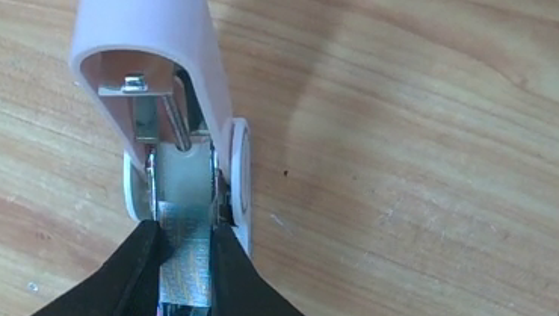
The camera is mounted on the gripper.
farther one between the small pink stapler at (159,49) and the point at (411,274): the point at (411,274)
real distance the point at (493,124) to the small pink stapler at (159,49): 9.5 centimeters
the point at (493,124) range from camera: 16.3 centimeters
